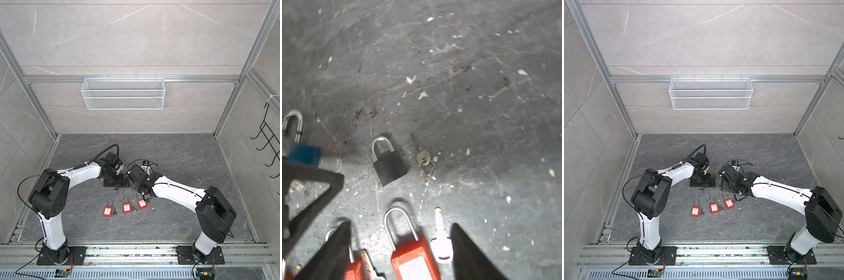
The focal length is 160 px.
Suppose you drive the end effector forward by 20 millimeters. Would you still come up short of the white-headed key located at (440, 244)?
Yes

Suppose you drive the end effector forward by 40 millimeters. Would you still come up short of the small black padlock located at (388, 164)?
Yes

Suppose you drive the end effector forward by 61 millimeters. Would you still come up short of the red plastic-bodied padlock located at (414, 262)?
No

Could you work out how far sideways the hand must move to line up with the red plastic-bodied padlock located at (414, 262) (mm)? No need to be exact.
Right: 15 millimeters

How do I reposition the tool tip sideways and up or down so it's aimed at the white-headed key located at (440, 244) (mm)? No need to be exact.
Right: 46 millimeters, down: 87 millimeters

Would the jaws have to travel up or down in the wrist-cam image to be aimed directly at the red plastic-bodied padlock located at (414, 262)?
Down

How far sideways must you move the gripper to be aligned with the small black padlock located at (388, 164) (mm)? No need to be exact.
Left: 12 millimeters

